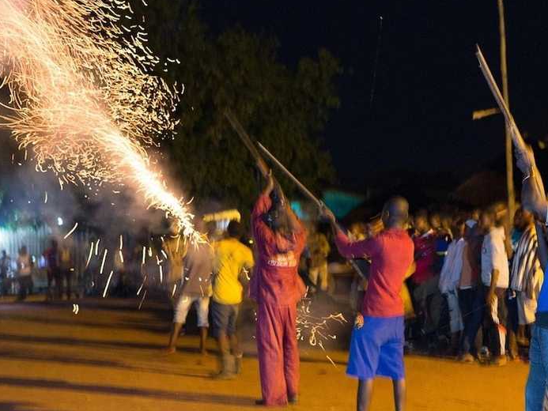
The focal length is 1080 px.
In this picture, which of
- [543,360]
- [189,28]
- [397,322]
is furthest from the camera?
[189,28]

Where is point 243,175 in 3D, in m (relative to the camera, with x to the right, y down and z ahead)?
(-0.59, -0.60, 21.31)

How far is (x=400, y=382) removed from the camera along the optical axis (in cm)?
786

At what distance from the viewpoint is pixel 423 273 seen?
1407 centimetres

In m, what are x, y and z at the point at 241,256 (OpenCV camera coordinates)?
(-0.33, 0.52, 11.06)

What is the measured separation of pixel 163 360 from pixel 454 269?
383cm

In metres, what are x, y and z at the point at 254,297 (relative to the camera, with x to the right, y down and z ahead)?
(-0.18, 0.82, 9.61)

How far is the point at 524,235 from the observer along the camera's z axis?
11638 mm

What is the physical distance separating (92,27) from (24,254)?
1891cm

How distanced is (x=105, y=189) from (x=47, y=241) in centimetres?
1282

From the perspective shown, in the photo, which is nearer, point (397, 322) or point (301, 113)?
point (397, 322)

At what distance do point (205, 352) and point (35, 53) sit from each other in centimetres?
442

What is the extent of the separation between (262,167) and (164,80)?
1145 cm

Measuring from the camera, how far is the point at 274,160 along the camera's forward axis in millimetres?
8998

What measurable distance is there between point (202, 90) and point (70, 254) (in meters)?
11.5

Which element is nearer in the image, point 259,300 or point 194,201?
point 259,300

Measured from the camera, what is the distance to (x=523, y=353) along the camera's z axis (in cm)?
1344

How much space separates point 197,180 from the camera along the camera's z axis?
68.2ft

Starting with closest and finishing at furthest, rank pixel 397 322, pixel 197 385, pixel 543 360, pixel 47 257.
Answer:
pixel 543 360
pixel 397 322
pixel 197 385
pixel 47 257

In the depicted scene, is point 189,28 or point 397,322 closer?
point 397,322

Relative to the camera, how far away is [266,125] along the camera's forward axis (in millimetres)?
22192

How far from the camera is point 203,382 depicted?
11.3 metres

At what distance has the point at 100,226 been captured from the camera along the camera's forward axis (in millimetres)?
32456
